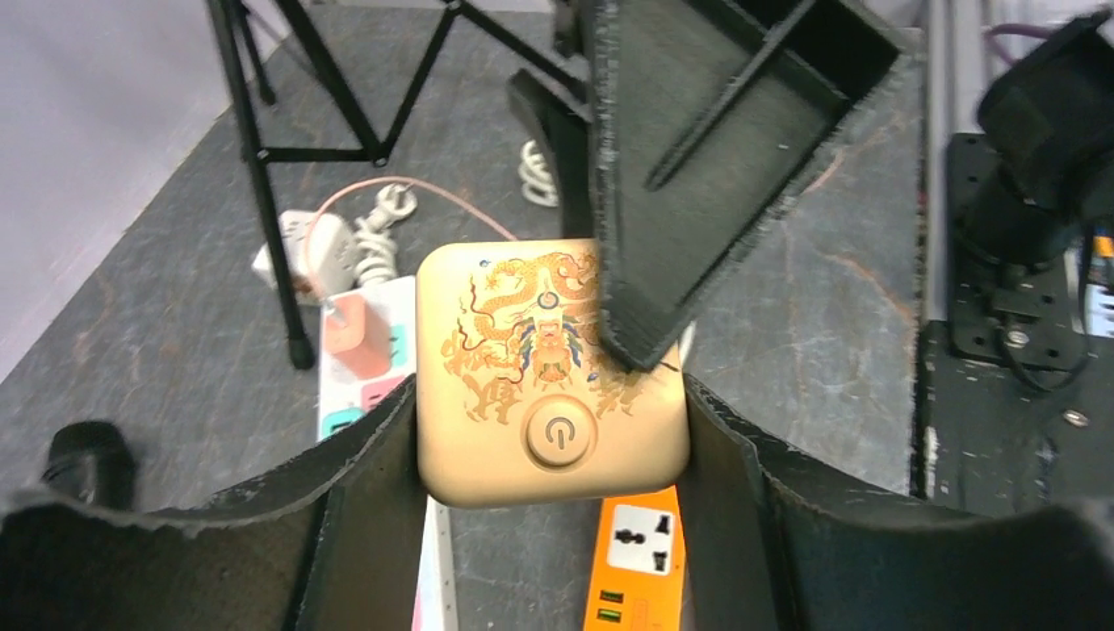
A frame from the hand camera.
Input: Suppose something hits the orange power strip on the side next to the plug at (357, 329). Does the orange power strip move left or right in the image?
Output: right
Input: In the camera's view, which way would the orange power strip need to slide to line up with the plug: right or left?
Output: left
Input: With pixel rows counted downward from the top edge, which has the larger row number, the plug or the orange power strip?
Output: the orange power strip
